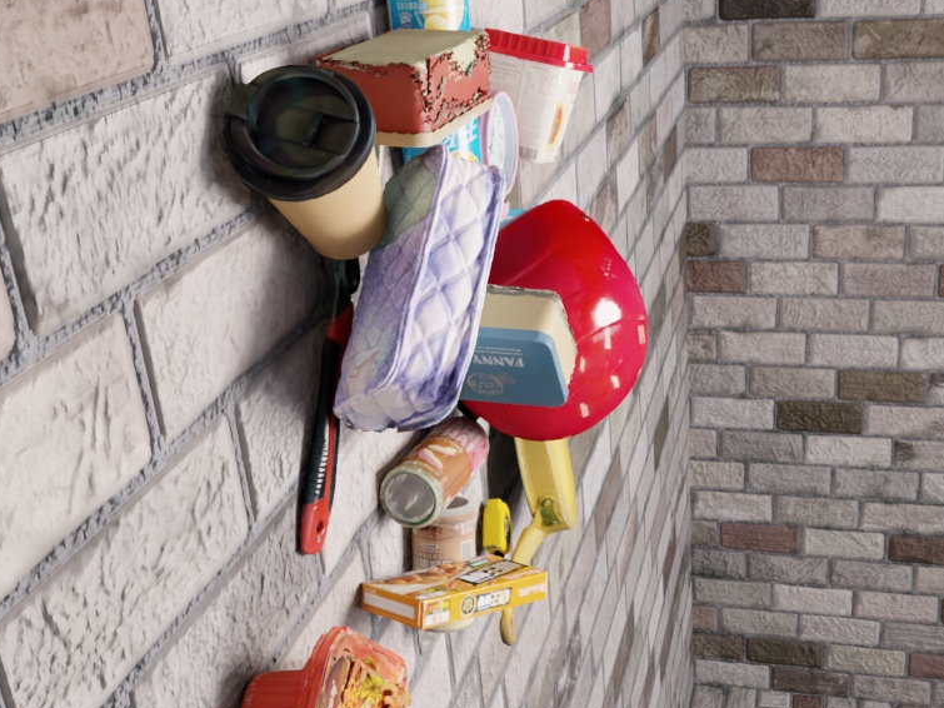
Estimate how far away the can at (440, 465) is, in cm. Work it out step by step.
Edge pixels: (390, 517), (481, 426)
Real size across the line of sight ≈ 11.6 cm
Apparent size = sqrt((481 - 390)^2 + (517 - 426)^2) = 129 px
Focal length ≈ 1150 px
Depth = focal length * real size / apparent size = 1150 * 11.6 / 129 = 103.4 cm
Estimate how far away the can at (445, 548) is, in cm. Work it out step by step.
Edge pixels: (458, 495), (450, 631)
Real size across the line of sight ≈ 12.6 cm
Apparent size = sqrt((458 - 450)^2 + (631 - 495)^2) = 136 px
Depth = focal length * real size / apparent size = 1150 * 12.6 / 136 = 106.5 cm
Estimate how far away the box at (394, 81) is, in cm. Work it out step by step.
Edge pixels: (317, 64), (490, 64)
Real size across the line of sight ≈ 12.8 cm
Apparent size = 490 - 317 = 173 px
Depth = focal length * real size / apparent size = 1150 * 12.8 / 173 = 85.1 cm
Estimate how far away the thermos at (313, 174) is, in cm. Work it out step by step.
Edge pixels: (324, 68), (324, 257)
Real size across the line of sight ≈ 12.3 cm
Apparent size = 257 - 68 = 189 px
Depth = focal length * real size / apparent size = 1150 * 12.3 / 189 = 74.8 cm
